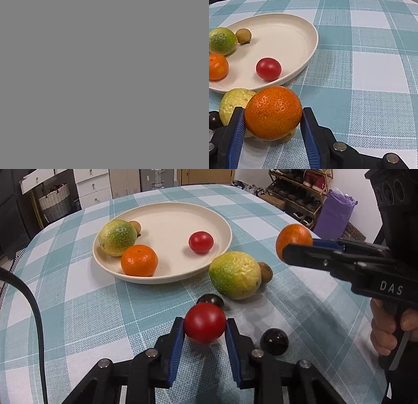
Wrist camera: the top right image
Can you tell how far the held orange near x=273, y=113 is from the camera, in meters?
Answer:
Around 0.108 meters.
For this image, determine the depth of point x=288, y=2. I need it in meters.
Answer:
That's 0.434 meters.
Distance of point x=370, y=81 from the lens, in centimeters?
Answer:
Point x=370, y=81 sits about 22.9 centimeters away.
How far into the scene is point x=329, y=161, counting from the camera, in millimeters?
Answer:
Looks like 78 millimeters.
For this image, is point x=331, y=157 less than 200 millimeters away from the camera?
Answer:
yes
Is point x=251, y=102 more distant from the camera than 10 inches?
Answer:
no
